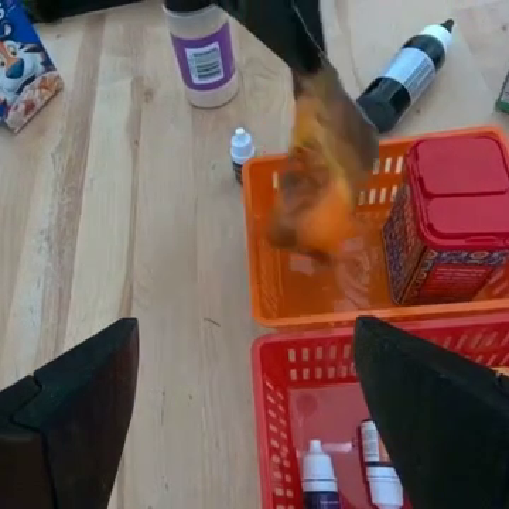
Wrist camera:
How far must I translate sideways so my jaws align with the orange cone at (318, 184)? Answer: Right 1.8 in
wrist view, fingers at the orange cone at (318, 184), up or down? Answer: Up
Would the gripper still be short of the orange cone at (318, 184) after advancing 10 in in the direction it points? Return a boolean. Answer: False
